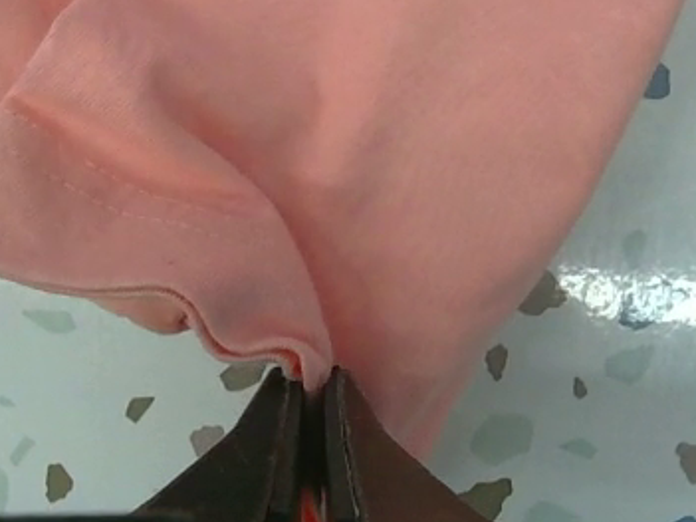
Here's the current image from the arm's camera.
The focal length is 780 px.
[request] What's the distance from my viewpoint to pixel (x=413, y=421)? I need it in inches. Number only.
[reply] 6.8
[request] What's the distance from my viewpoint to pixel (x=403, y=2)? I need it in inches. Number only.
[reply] 5.8
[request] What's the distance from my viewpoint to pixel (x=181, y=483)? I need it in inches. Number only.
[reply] 3.5
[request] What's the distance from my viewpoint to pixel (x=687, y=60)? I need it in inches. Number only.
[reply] 6.5
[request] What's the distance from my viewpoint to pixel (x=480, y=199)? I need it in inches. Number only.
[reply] 6.0
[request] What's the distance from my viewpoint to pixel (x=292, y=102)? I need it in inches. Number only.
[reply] 6.0
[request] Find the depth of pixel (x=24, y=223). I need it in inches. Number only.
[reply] 5.4
